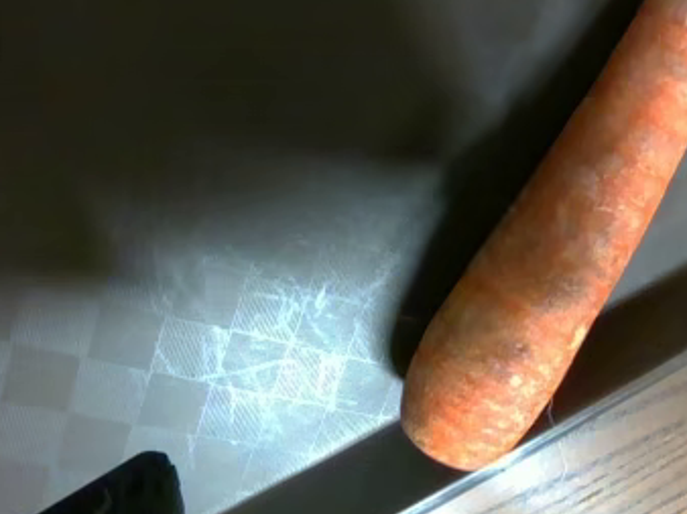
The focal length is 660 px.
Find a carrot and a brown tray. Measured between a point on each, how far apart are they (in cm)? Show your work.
Carrot: pixel (596, 214), depth ≈ 12.3 cm
Brown tray: pixel (29, 153), depth ≈ 11.5 cm
Difference in the image plane ≈ 10.2 cm
Depth difference = 12.3 − 11.5 = 0.8 cm
Distance = √(difference in the image plane² + depth difference²) = √(10.2² + 0.8²) = 10.2 cm
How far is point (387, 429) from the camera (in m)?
0.152
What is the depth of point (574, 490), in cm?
17.8
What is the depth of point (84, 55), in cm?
11.3
